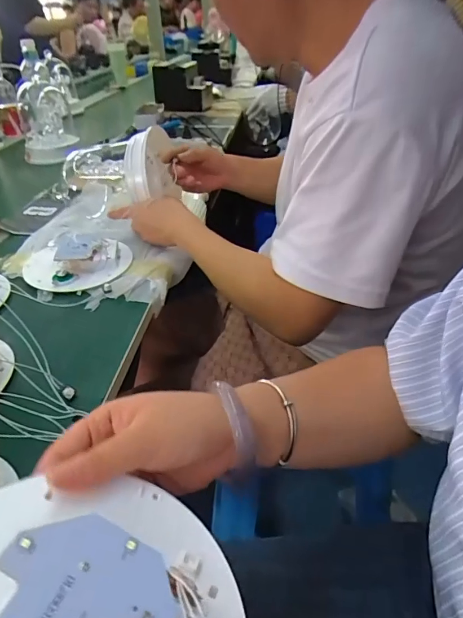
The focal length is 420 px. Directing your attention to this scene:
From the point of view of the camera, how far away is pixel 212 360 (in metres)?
0.684

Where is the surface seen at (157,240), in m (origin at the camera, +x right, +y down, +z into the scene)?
(-0.107, -0.100, 0.611)

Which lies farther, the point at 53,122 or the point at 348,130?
the point at 53,122

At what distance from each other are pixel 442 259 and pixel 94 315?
1.398 feet

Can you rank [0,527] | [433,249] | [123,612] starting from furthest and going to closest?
1. [433,249]
2. [0,527]
3. [123,612]

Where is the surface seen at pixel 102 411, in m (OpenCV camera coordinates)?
(-0.078, 0.062, 0.256)

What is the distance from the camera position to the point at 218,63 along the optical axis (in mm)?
1741

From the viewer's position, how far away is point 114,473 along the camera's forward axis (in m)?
0.229

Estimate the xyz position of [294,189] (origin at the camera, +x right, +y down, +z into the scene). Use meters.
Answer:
(0.066, -0.125, 0.440)

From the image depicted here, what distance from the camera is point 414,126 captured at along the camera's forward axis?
377 mm

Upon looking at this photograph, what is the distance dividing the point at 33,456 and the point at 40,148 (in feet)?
2.895

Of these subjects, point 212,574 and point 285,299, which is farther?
point 285,299

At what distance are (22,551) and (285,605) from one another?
24.7 cm

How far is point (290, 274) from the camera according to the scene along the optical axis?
0.452 meters

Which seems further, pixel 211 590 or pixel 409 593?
pixel 409 593

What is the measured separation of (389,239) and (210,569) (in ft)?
1.068

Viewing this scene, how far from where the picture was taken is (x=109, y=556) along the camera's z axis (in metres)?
0.182

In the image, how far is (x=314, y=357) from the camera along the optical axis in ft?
1.999

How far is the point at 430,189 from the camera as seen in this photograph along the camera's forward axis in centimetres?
40.4

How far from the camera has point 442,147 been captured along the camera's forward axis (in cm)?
39.1

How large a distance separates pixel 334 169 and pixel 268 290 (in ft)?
0.479

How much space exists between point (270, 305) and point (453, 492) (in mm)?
286

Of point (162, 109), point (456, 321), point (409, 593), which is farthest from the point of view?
point (162, 109)
